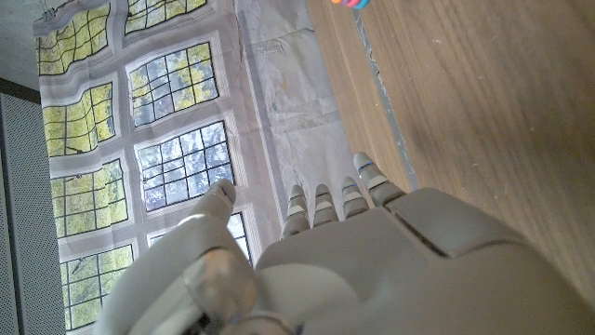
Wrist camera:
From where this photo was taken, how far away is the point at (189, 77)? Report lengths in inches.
about 22.8 inches

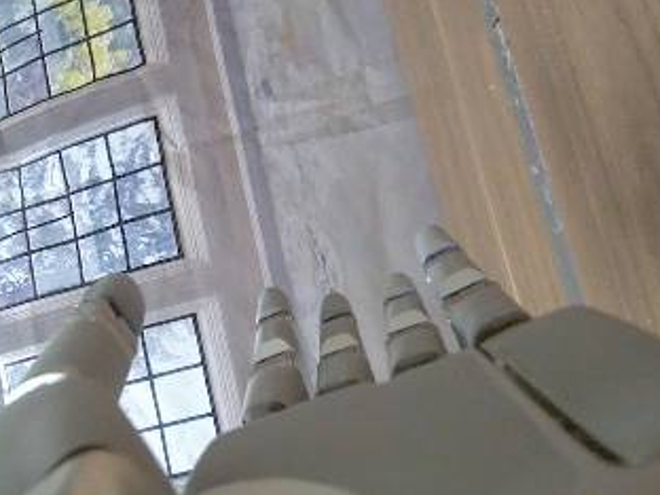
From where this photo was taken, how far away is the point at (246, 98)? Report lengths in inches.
about 22.1 inches

